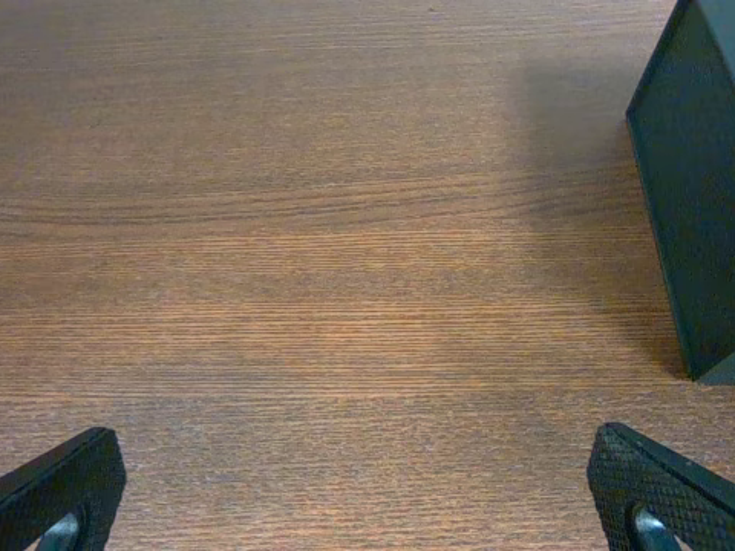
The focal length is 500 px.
[request] Depth check: which is nearer the camera, the surface at x=725, y=133 or the surface at x=633, y=72?
Options: the surface at x=725, y=133 | the surface at x=633, y=72
[reply] the surface at x=725, y=133
[request] Let me know the depth of the surface at x=608, y=189.
Options: 28.9 centimetres | 56.9 centimetres | 112.0 centimetres
[reply] 28.9 centimetres
[request] Is the surface at x=32, y=406 more remote from the camera than the surface at x=614, y=61?
Options: Yes | No
[reply] No
[request] Estimate depth: the surface at x=527, y=492.
Options: 31.4 centimetres | 20.4 centimetres
[reply] 20.4 centimetres
[request] Compute the norm of the vector from the surface at x=614, y=61 to the surface at x=633, y=72.
[reply] 1.6 centimetres.
[request] Could you estimate how far the surface at x=319, y=450 is from the camera?
Options: 21.6 centimetres | 10.6 centimetres | 44.1 centimetres
[reply] 21.6 centimetres
[request] Length of the straight line joining the surface at x=527, y=492 and the surface at x=725, y=133?
Options: 25.9 centimetres | 7.5 centimetres | 11.4 centimetres | 17.1 centimetres
[reply] 17.1 centimetres
